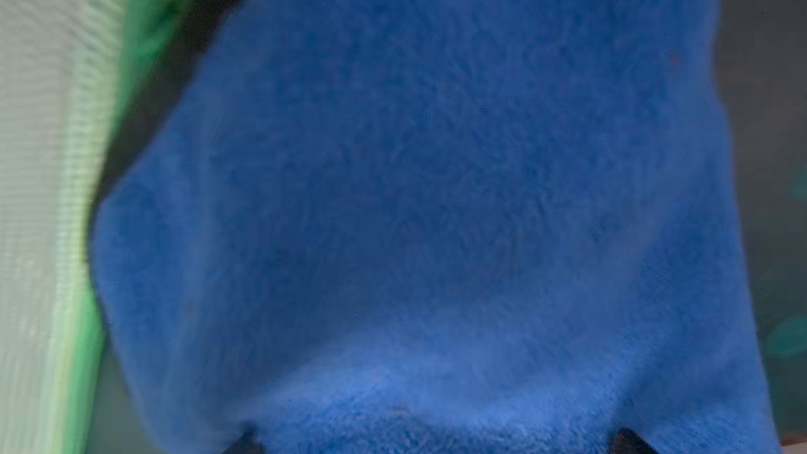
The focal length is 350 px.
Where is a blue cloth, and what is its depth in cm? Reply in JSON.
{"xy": [475, 295], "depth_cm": 8.0}
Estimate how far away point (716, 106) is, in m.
0.077
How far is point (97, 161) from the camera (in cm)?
8.7
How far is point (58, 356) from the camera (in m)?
0.131
